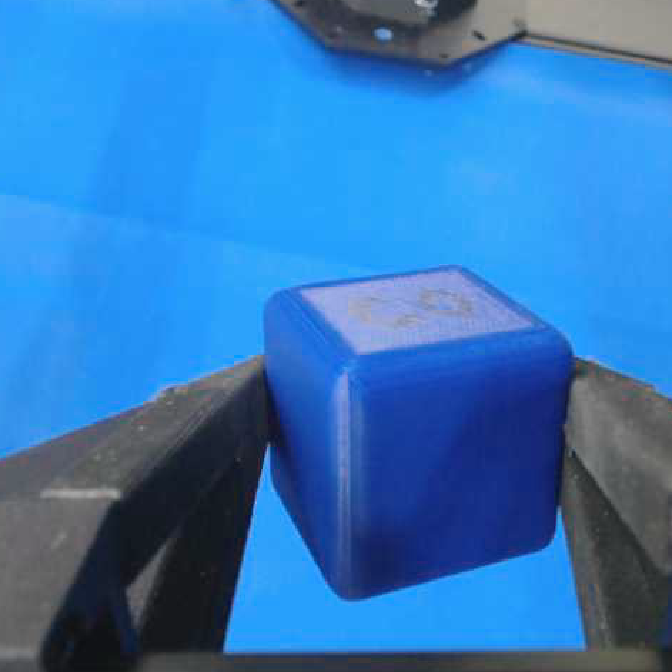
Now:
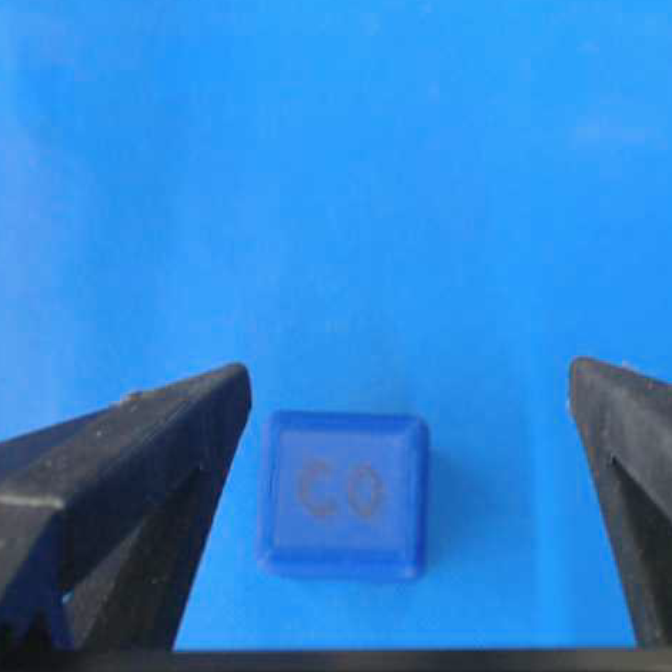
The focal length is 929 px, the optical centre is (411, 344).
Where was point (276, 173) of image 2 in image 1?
[215, 351]
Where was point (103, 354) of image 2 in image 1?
hidden
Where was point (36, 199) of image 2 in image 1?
[68, 343]
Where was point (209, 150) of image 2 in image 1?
[177, 333]
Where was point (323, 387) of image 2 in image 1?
hidden
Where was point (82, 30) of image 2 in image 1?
[111, 257]
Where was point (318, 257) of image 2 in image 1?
hidden
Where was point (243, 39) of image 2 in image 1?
[206, 278]
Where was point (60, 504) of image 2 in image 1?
on the gripper
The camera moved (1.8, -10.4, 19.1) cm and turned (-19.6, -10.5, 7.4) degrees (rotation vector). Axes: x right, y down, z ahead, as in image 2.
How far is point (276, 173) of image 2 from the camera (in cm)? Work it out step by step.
Match in image 1: (215, 351)
Lens distortion: small
Corrected for the turn = (215, 351) rotated by (19.6, 10.5, -7.4) degrees = (365, 40)
Shift in y = 40 − 173 = -133 px
Pixels from centre = 40 − 344 = -304 px
Depth = (focal length × move down − pixels from centre × move ahead) / shift = (929 × (-10.4) − (-304) × 19.1) / (-133) = (-9661.6 − (-5806.4)) / (-133) = -3855.2 / (-133) = 29.0 cm
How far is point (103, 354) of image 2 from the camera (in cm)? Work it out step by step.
Match in image 1: hidden, so can't triangulate
Depth ≈ 27.4 cm
